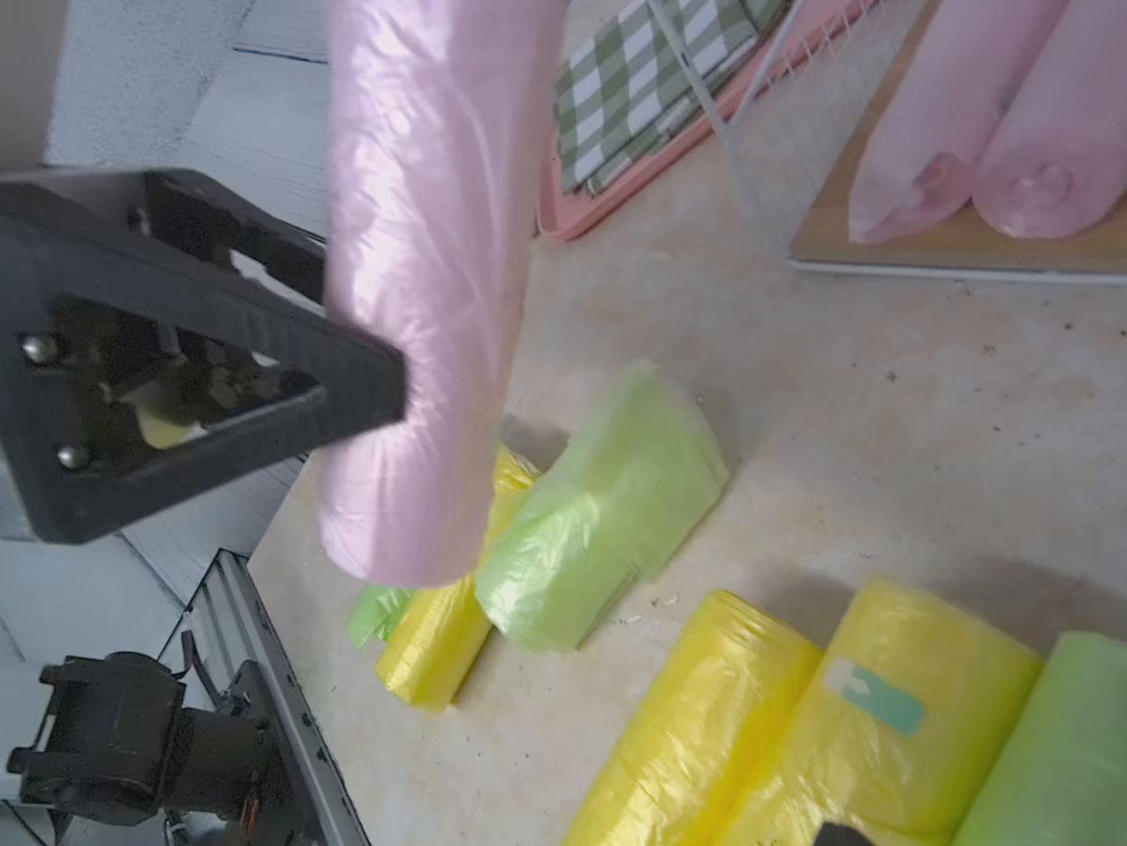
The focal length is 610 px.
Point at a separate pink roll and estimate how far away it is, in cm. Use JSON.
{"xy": [444, 8], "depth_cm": 10.4}
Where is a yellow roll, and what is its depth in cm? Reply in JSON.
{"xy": [911, 702], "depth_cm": 16.7}
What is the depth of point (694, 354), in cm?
33.5
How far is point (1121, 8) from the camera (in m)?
0.193
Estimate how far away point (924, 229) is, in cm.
25.5
